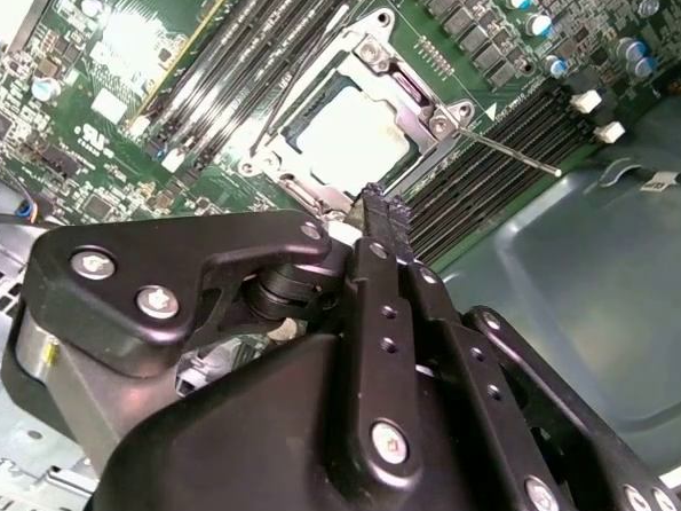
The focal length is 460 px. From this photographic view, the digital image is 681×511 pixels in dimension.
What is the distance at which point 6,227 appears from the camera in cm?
26.3

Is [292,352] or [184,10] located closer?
[292,352]

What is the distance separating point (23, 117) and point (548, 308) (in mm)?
258

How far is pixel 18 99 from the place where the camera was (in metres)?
0.21

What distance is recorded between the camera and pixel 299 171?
0.731ft

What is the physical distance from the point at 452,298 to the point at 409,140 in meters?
0.09

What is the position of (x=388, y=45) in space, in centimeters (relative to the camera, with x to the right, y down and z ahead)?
(2.1, -9.1, 19.5)

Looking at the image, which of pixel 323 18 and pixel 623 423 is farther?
pixel 323 18

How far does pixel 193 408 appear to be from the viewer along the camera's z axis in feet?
0.20

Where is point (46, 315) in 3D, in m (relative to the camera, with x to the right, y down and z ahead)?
(-0.044, 0.009, 0.068)

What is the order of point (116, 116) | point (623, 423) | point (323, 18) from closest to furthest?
point (623, 423) → point (323, 18) → point (116, 116)

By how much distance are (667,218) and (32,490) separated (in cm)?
33.1

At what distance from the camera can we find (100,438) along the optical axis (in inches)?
2.54

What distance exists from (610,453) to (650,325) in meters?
0.09

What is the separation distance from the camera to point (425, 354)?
0.334 ft

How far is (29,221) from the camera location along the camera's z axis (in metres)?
0.23

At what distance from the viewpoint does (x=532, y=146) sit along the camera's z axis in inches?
8.67

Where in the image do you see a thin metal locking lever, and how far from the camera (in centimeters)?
[511, 149], 21.5 centimeters
